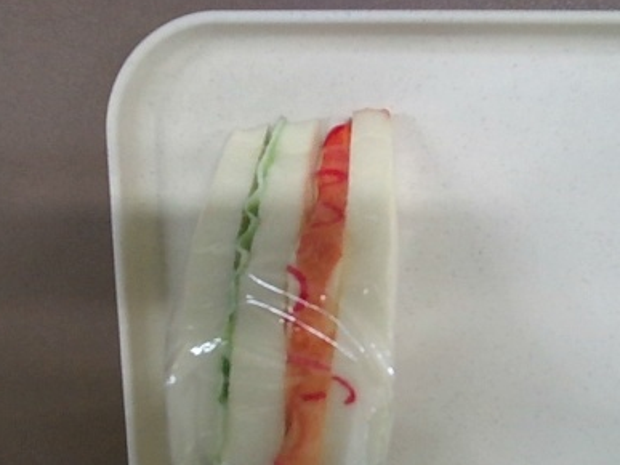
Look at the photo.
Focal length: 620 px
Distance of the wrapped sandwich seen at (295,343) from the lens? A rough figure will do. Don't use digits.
One hundred thirty-eight millimetres.
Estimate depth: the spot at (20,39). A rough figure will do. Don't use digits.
Two hundred five millimetres.
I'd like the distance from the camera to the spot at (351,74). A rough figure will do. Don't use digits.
One hundred eighty-eight millimetres.
